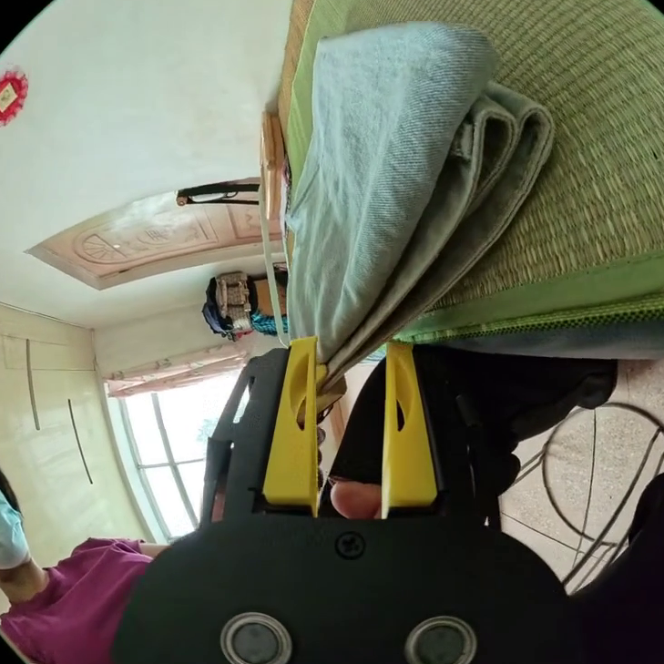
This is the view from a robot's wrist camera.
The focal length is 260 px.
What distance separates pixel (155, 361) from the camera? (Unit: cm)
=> 373 centimetres.
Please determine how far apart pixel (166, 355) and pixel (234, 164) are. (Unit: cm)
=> 345 centimetres.
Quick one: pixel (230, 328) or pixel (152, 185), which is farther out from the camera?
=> Pixel (230, 328).
